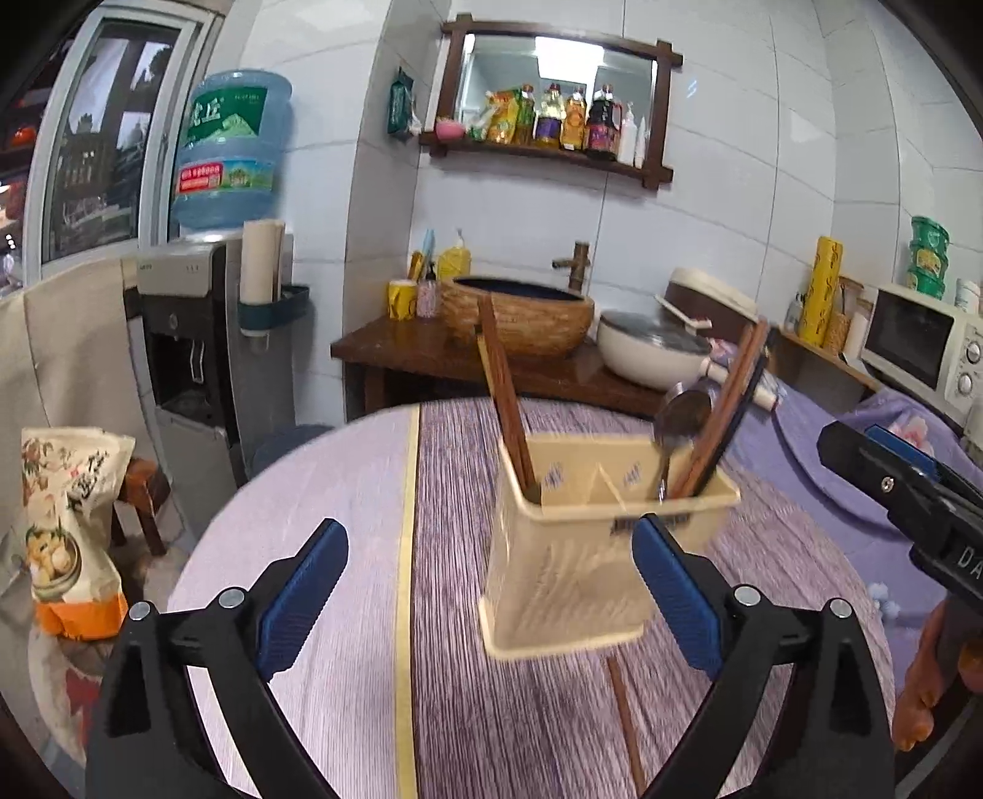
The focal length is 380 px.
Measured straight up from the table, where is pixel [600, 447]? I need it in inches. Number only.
5.7
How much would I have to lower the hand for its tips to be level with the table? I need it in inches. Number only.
6.8
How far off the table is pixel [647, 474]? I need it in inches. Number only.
5.0
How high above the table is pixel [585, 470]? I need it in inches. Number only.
5.1
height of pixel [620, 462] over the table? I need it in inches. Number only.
5.3
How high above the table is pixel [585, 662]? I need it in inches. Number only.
0.0
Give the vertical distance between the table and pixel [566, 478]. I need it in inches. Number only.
4.9
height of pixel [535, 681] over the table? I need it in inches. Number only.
0.0
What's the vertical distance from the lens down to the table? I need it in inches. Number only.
10.3
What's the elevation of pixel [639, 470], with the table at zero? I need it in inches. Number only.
5.1
